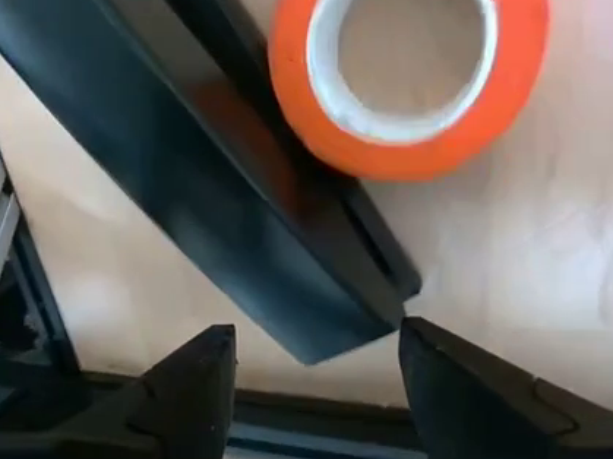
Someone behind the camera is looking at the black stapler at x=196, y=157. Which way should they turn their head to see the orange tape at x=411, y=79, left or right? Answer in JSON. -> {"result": "right"}
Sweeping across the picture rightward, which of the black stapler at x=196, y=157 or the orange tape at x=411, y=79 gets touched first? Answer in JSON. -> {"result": "the black stapler"}
